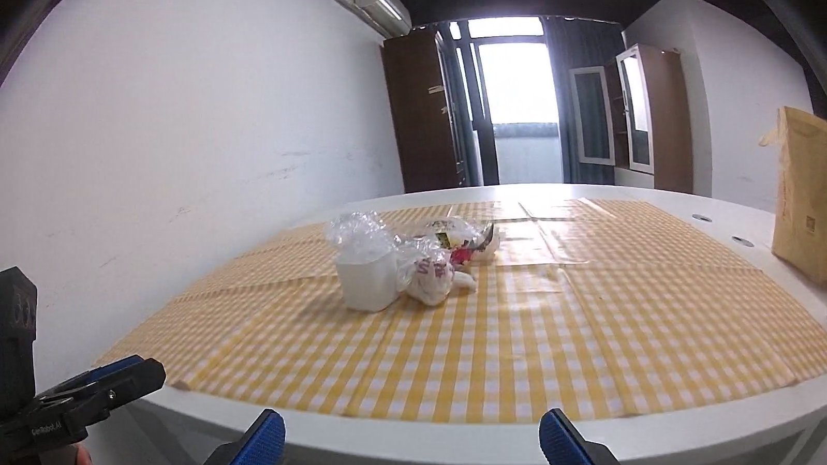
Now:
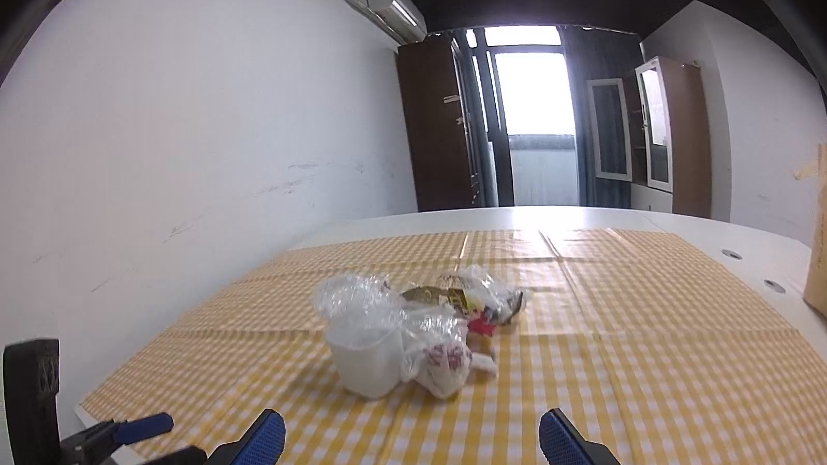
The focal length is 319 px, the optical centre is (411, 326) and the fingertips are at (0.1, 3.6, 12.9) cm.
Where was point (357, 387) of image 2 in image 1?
[360, 302]
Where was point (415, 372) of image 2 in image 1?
[408, 280]
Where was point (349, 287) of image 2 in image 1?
[353, 219]
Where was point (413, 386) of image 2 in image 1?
[406, 299]
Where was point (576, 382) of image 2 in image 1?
[545, 293]
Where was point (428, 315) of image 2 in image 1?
[417, 240]
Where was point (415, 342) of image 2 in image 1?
[407, 261]
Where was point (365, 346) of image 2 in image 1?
[367, 262]
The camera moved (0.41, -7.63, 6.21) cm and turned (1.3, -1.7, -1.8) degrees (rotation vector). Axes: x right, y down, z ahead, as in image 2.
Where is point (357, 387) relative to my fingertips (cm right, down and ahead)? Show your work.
Match in image 1: (360, 302)
Lens distortion: small
With the camera's turn undone = (360, 302) rotated by (-1.3, 1.7, 1.8) degrees = (370, 308)
Shift in y = 308 - 387 = -79 px
Pixels from centre = 308 - 326 = -18 px
Depth = (focal length * move down - pixels from centre * move ahead) / shift = (319 * (-7.63) - (-18) * 6.21) / (-79) = (-2433.97 - (-111.78)) / (-79) = -2322.19 / (-79) = 29.4 cm
Right of the camera: about -5.1 cm
Down from the camera: about 5.8 cm
From the fingertips = (right, down, depth) - fingertips = (-5.1, 5.8, 29.4) - (0.1, 3.6, 12.9) = (-5.2, 2.2, 16.5) cm
Is that point where the fingertips would close? no
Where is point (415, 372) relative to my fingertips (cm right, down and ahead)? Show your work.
Match in image 1: (408, 280)
Lens distortion: small
With the camera's turn undone = (408, 280) rotated by (-1.3, 1.7, 1.8) degrees = (419, 287)
Shift in y = 287 - 372 = -85 px
Pixels from centre = 287 - 326 = -39 px
Depth = (focal length * move down - pixels from centre * move ahead) / shift = (319 * (-7.63) - (-39) * 6.21) / (-85) = (-2433.97 - (-242.19)) / (-85) = -2191.78 / (-85) = 25.8 cm
Right of the camera = (x - centre x) * depth / focal length = (415 - 411) * 25.8 / 319 = 0.3 cm
Down from the camera = (y - centre y) * depth / focal length = (372 - 326) * 25.8 / 319 = 3.7 cm
From the fingertips = (right, down, depth) - fingertips = (0.3, 3.7, 25.8) - (0.1, 3.6, 12.9) = (0.2, 0.1, 12.9) cm
Is that point where the fingertips would close? no
